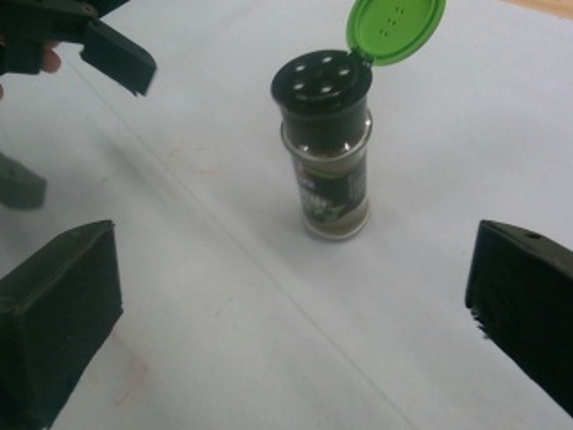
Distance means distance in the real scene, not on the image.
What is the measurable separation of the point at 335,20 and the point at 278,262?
0.244 metres

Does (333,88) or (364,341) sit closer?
(333,88)

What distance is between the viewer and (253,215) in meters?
0.255

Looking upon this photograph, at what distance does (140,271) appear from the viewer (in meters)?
0.246

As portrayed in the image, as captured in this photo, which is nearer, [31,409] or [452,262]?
[31,409]

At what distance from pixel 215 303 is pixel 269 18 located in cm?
28.7

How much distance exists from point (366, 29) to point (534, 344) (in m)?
0.136

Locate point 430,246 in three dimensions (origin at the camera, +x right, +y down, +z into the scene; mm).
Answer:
(81, 18, 226)

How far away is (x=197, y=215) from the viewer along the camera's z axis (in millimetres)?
262

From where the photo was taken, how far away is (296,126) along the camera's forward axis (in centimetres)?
16.3

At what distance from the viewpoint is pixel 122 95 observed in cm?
35.0

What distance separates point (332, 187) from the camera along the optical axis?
19.2 centimetres

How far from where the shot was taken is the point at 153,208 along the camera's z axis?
273 mm

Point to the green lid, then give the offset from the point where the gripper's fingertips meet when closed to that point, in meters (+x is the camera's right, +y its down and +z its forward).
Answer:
[396, 27], offset (0.044, -0.082, 0.047)

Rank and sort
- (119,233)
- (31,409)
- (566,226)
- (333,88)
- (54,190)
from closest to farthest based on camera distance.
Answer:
(31,409)
(333,88)
(566,226)
(119,233)
(54,190)

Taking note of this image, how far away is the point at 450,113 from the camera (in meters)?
0.276

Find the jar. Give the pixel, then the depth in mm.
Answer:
[326, 151], 171 mm

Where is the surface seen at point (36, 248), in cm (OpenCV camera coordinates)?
(-18.2, 2.4, 26.9)

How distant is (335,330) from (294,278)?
3.8cm
